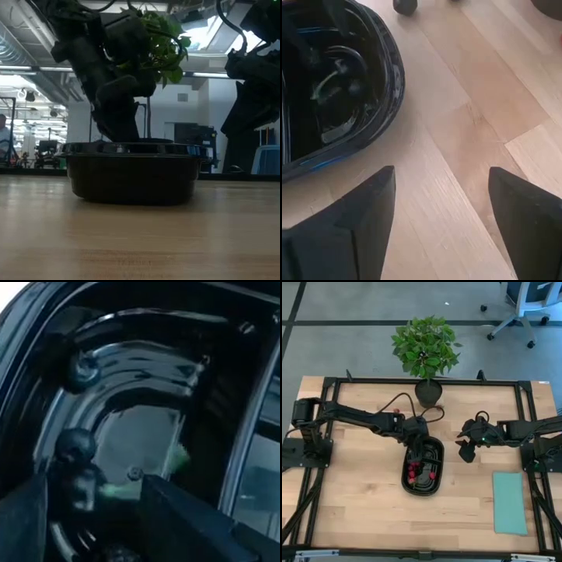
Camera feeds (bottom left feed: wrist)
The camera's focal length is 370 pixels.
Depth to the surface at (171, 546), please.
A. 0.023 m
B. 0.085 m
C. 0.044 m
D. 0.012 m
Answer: B
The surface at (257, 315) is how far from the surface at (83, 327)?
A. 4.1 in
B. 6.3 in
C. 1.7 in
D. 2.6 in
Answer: D
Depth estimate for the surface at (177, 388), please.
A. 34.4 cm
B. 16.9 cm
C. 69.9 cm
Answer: B
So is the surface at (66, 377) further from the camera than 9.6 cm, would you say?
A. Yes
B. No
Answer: A
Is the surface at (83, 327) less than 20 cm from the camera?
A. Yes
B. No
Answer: A
